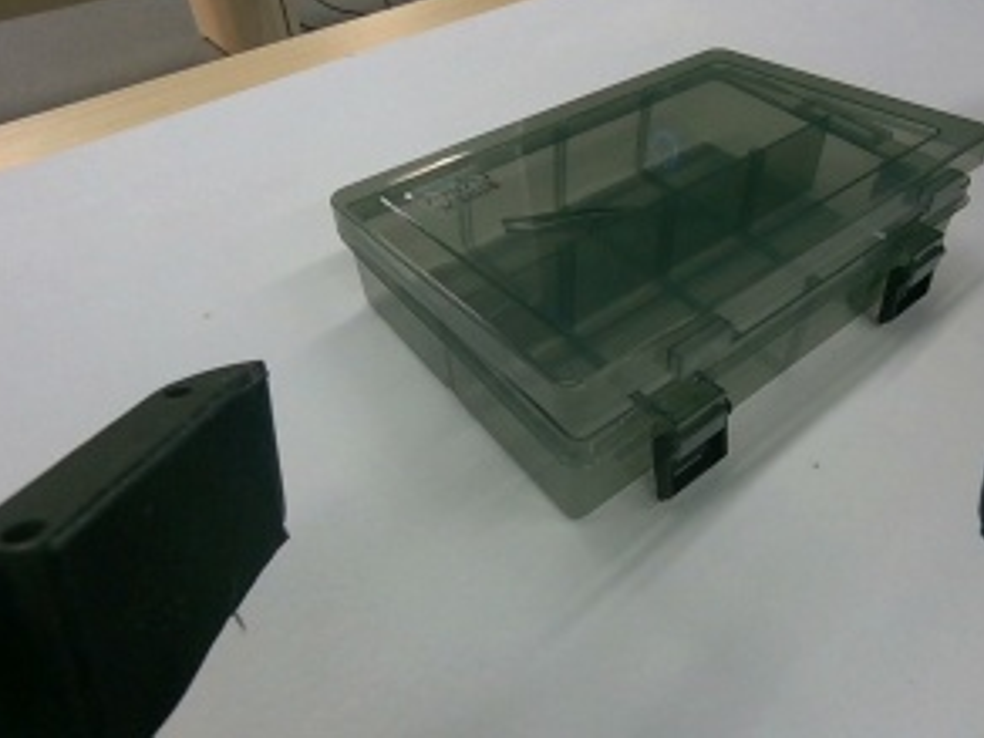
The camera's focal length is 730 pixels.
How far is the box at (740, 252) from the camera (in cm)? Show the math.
True span: about 21.8 cm
Endpoints: (428, 369), (981, 163)
Span in the image = sqrt((981 - 428)^2 + (369 - 163)^2) = 590 px
Depth = focal length * true span / span in the image = 730 * 21.8 / 590 = 27.0 cm
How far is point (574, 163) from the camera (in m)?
0.320
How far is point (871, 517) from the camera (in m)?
0.212
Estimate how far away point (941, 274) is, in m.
0.283
